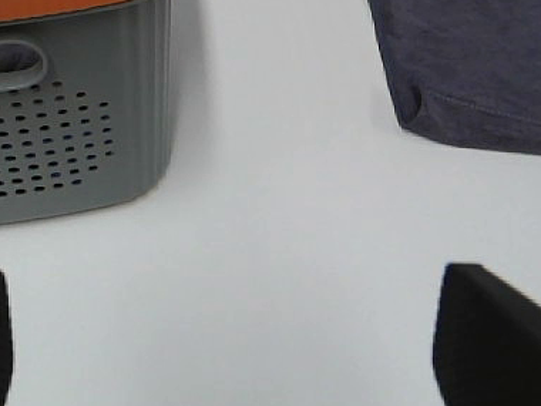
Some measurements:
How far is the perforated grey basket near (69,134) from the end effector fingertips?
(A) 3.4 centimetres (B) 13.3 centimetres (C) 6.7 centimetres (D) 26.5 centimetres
(D)

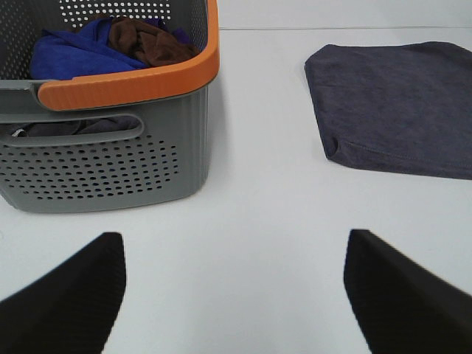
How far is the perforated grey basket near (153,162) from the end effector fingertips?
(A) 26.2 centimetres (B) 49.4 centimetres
(A)

